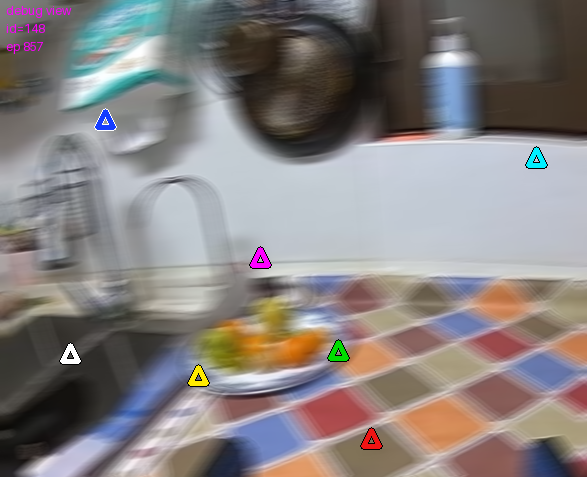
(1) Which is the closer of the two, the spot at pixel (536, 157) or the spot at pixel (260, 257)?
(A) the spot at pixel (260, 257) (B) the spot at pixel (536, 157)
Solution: (B)
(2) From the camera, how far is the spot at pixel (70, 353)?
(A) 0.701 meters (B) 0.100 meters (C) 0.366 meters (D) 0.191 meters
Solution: (A)
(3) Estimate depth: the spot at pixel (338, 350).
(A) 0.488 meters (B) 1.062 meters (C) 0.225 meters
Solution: (A)
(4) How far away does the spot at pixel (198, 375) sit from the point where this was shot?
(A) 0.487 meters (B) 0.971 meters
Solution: (A)
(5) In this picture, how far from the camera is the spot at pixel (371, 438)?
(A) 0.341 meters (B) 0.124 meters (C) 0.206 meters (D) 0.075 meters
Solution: (A)
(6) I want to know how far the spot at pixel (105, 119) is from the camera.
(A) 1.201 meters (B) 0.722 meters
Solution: (B)
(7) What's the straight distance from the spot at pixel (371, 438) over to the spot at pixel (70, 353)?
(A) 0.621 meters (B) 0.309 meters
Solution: (A)
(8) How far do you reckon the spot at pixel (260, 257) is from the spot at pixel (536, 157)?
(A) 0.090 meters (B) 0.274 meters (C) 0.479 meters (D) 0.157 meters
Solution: (C)
